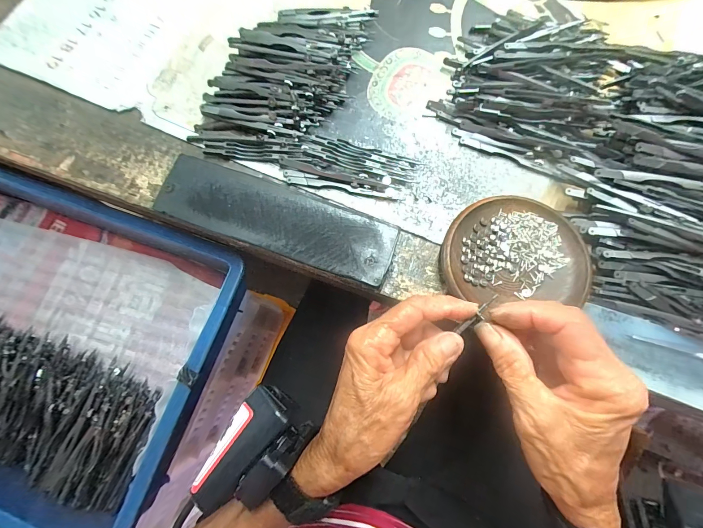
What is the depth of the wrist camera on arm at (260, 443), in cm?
20.0
